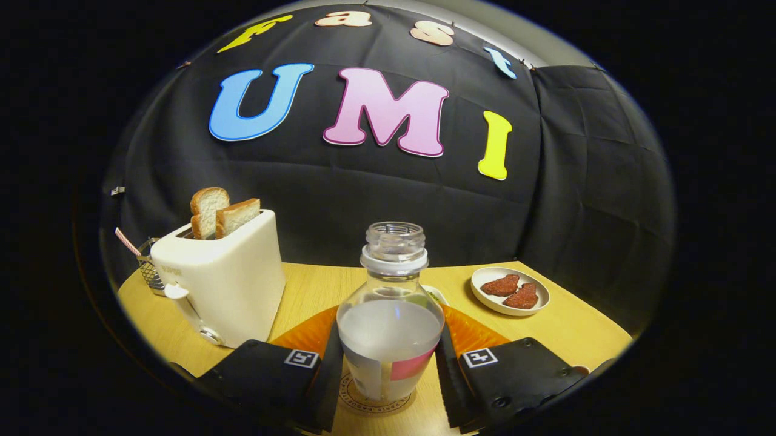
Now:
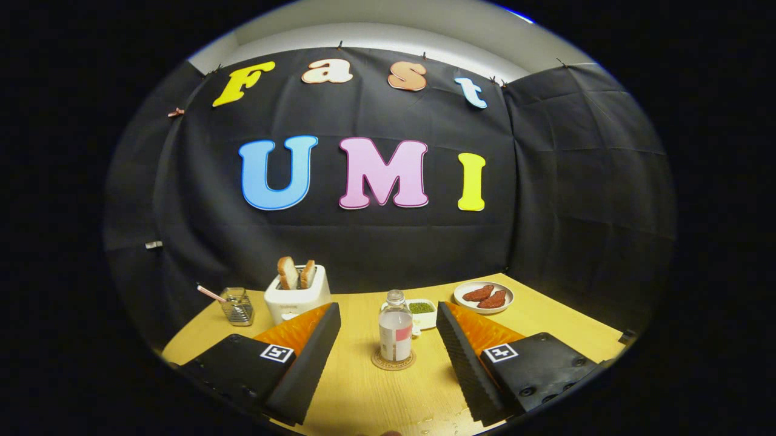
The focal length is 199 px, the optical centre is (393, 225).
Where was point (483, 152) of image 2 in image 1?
[510, 118]
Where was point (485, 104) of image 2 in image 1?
[514, 76]
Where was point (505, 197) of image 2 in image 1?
[526, 175]
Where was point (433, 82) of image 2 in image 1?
[461, 43]
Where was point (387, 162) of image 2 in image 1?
[396, 97]
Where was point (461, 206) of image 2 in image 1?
[481, 169]
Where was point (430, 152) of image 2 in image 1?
[452, 99]
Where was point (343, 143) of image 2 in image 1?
[344, 71]
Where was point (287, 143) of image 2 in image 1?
[277, 70]
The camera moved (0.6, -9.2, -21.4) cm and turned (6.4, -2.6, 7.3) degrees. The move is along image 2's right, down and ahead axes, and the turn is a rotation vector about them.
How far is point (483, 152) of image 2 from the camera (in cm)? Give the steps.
Same point in image 1: (510, 118)
Lens distortion: too large to triangulate
Depth by eye ~ 86.2 cm
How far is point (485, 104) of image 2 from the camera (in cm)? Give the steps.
Same point in image 1: (514, 76)
Lens distortion: too large to triangulate
Depth by eye ~ 86.8 cm
